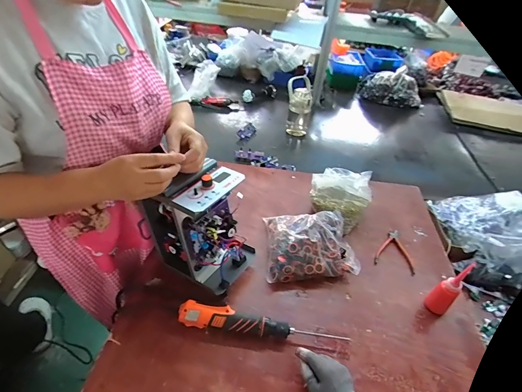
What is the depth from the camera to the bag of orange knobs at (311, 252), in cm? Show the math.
Edges: (266, 275), (360, 265)
True size across the line of sight ≈ 24.8 cm
Size in the image = sqrt((360 - 266)^2 + (275 - 265)^2) = 95 px
Focal length ≈ 310 px
Depth = focal length * true size / size in the image = 310 * 24.8 / 95 = 80.9 cm
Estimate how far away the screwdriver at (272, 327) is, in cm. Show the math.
Edges: (177, 311), (350, 338)
True size across the line of sight ≈ 36.7 cm
Size in the image = sqrt((350 - 177)^2 + (338 - 311)^2) = 175 px
Depth = focal length * true size / size in the image = 310 * 36.7 / 175 = 65.0 cm
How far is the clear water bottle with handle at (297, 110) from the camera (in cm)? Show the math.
Edges: (300, 75), (298, 137)
True size across the line of sight ≈ 27.3 cm
Size in the image = sqrt((300 - 298)^2 + (137 - 75)^2) = 62 px
Depth = focal length * true size / size in the image = 310 * 27.3 / 62 = 136.5 cm
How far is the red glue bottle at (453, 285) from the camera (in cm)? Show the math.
Edges: (474, 262), (432, 313)
True size across the line of sight ≈ 14.5 cm
Size in the image = sqrt((474 - 432)^2 + (313 - 262)^2) = 66 px
Depth = focal length * true size / size in the image = 310 * 14.5 / 66 = 68.1 cm
